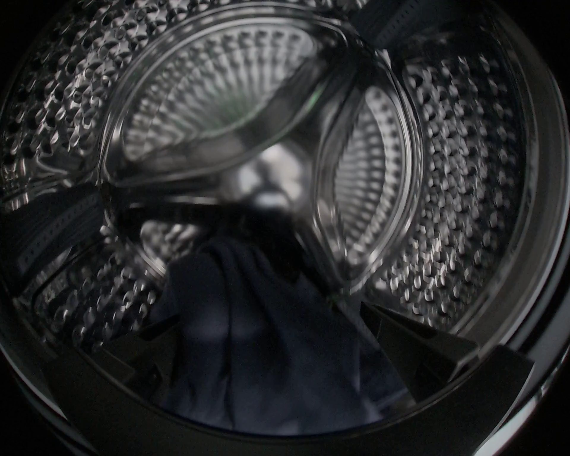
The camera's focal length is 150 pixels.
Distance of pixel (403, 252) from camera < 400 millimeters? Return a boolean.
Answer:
True
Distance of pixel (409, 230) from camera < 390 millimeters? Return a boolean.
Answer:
True
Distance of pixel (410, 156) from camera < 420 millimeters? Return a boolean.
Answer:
True
